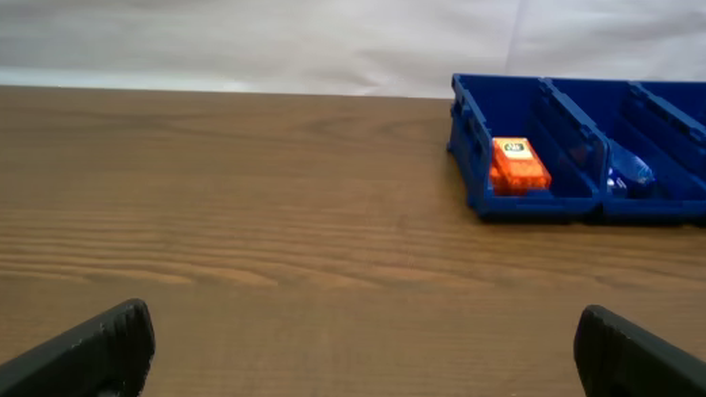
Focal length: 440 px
Operator: In this wrist-cam shot, is the orange pack at <519, 175> on the left or the right side of the fingers?
(1) right (2) left
Robot: (1) right
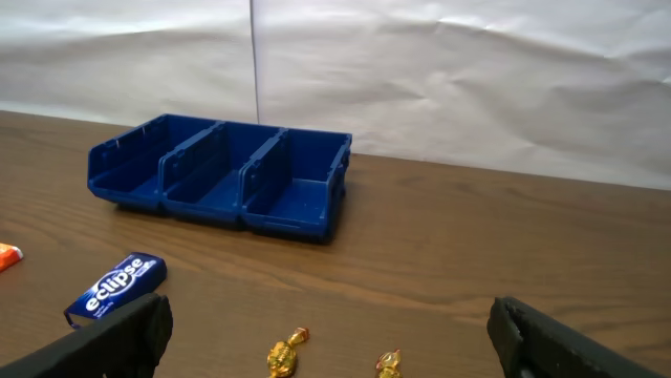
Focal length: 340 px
Operator: In this wrist-cam shot, is the blue tray at <280, 174> on the left or the right side of the fingers?
(1) right (2) left
Robot: (2) left
